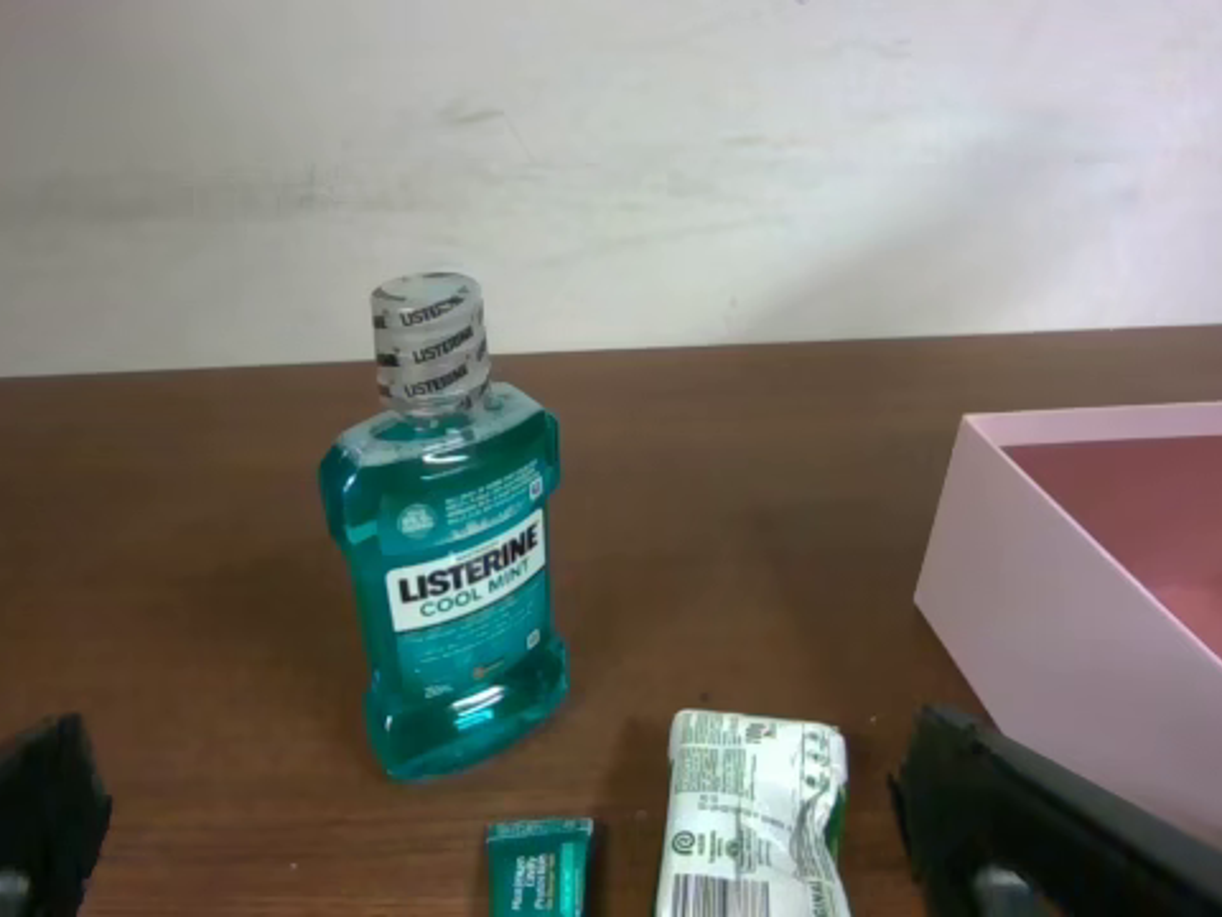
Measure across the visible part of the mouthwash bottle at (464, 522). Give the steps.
Real size ~ 7.0 cm
Edge pixels: (331, 532), (549, 517)
Apparent size = sqrt((549 - 331)**2 + (532 - 517)**2) = 219 px
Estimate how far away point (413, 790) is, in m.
0.292
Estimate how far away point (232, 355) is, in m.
0.628
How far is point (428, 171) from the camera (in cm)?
55.9
